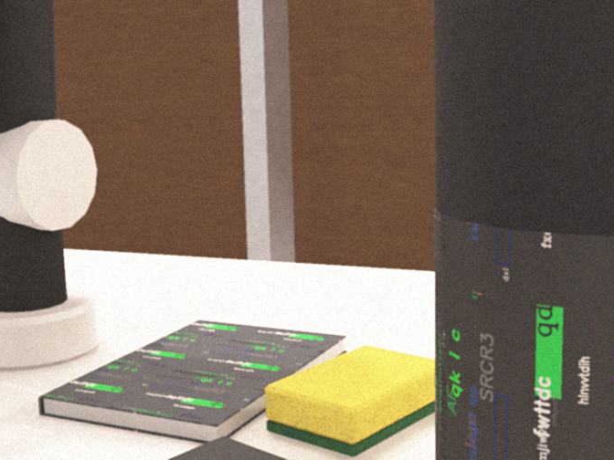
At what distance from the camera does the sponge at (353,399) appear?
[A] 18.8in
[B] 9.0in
A
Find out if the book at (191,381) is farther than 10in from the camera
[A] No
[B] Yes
B
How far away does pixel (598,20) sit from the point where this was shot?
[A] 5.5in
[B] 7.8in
B
